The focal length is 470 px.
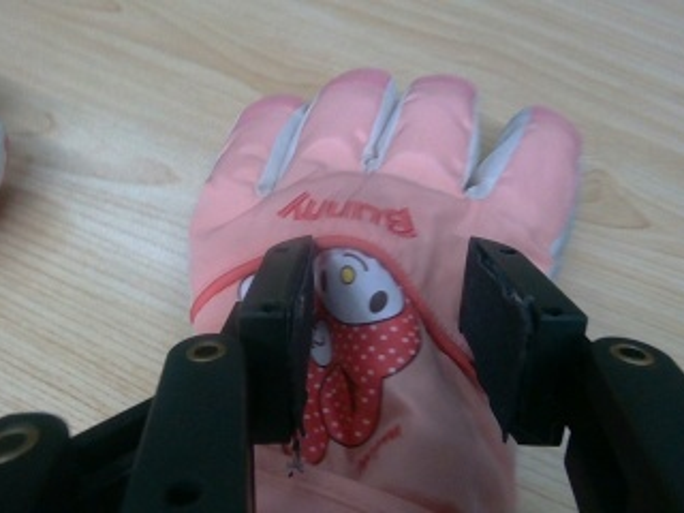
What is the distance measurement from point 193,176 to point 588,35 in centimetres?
19.2

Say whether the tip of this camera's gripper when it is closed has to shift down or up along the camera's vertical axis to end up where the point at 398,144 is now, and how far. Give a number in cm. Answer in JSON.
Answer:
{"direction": "up", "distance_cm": 3.9}

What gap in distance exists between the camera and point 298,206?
10.7 cm

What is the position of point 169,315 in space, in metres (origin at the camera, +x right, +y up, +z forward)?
(-0.053, -0.018, 0.143)

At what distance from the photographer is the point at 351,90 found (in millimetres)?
146

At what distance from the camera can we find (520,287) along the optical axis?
0.08 metres

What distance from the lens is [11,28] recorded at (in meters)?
0.19

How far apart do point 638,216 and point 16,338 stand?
8.46 inches

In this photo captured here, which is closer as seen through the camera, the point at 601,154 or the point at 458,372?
the point at 458,372

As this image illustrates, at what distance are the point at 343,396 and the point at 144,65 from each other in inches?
6.36

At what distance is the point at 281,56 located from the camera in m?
0.19

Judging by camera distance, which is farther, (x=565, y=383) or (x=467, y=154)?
(x=467, y=154)

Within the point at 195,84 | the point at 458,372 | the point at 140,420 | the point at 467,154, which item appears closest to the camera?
the point at 140,420

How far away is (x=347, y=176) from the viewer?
4.73 inches

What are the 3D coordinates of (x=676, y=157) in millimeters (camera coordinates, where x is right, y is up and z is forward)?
(137, 41, 189)

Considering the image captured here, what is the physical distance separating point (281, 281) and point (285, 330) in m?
0.01

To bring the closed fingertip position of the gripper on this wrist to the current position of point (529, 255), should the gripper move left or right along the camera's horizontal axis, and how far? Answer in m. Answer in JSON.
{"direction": "right", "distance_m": 0.037}

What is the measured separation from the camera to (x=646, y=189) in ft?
0.59

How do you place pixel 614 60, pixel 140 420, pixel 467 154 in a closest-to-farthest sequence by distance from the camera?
pixel 140 420 → pixel 467 154 → pixel 614 60

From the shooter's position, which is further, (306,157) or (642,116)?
(642,116)

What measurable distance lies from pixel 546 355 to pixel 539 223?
5.3 cm

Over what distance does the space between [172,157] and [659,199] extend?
0.18 m

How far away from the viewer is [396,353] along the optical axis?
0.10 metres

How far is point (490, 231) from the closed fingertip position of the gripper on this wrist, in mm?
30

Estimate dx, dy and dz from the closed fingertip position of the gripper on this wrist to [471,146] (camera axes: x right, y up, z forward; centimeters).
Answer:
(2.7, 3.8, 1.9)

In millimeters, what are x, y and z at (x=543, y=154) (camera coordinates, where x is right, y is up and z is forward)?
(55, 28, 126)

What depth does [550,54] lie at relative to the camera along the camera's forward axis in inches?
8.20
